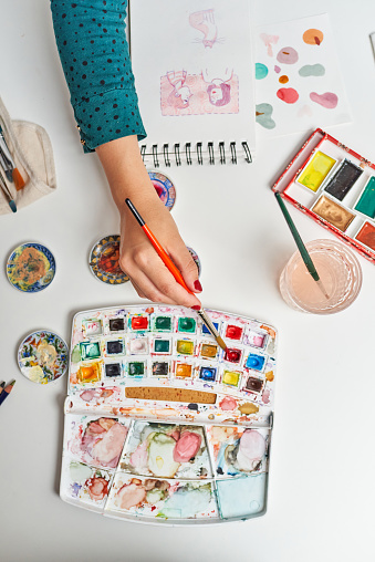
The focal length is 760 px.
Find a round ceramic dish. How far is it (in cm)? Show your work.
Position in the image: (43, 356)
Opposite edges: (41, 330), (44, 383)
Size in the image = √((44 − 41)² + (383 − 330)²) = 53 px
Physical size ≈ 5.6 cm
Depth = focal length × physical size / size in the image = 760 × 5.6 / 53 = 80.3 cm
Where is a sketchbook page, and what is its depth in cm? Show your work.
Position in the image: (298, 77)
Opposite edges: (297, 20), (299, 131)
Size in the image = √((299 − 297)² + (131 − 20)²) = 111 px
Physical size ≈ 11.8 cm
Depth = focal length × physical size / size in the image = 760 × 11.8 / 111 = 80.8 cm
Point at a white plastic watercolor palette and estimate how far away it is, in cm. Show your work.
Position in the image: (168, 416)
Opposite edges: (153, 305), (184, 522)
Size in the image = √((184 − 153)² + (522 − 305)²) = 219 px
Physical size ≈ 22.5 cm
Depth = focal length × physical size / size in the image = 760 × 22.5 / 219 = 78.1 cm
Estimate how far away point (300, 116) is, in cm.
80.3
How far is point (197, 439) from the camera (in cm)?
77.6
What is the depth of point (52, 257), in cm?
80.3
